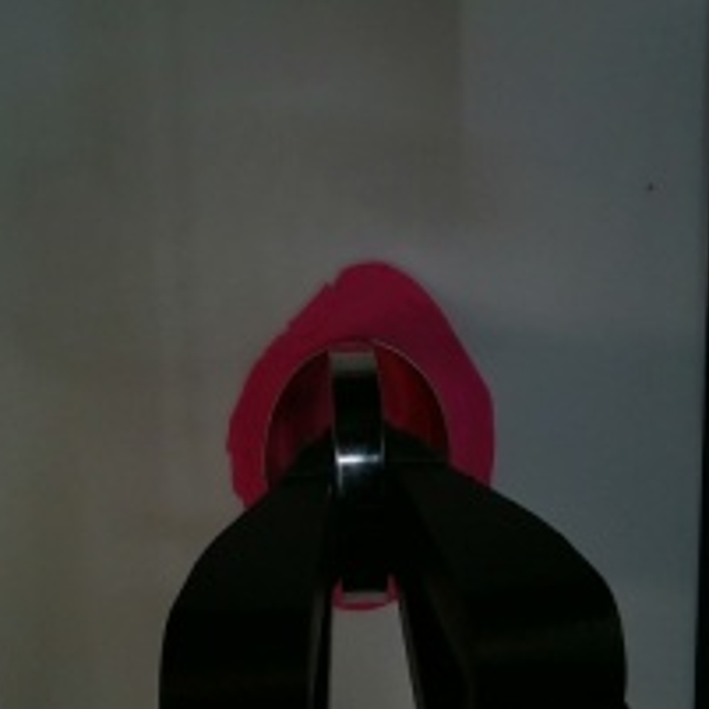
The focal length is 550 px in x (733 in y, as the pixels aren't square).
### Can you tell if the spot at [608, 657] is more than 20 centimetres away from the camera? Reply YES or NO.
NO

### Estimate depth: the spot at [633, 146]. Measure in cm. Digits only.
19.6

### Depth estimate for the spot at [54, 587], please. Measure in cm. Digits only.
18.7

